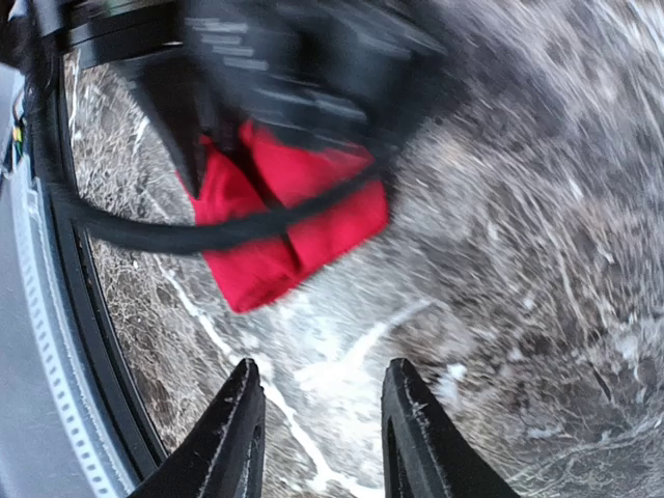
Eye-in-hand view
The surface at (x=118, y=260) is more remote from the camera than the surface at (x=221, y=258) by 64mm.
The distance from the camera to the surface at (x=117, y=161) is 214mm.
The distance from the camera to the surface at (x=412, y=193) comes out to 142mm.
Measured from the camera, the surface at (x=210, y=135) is 142mm away.
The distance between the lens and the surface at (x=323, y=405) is 149mm.
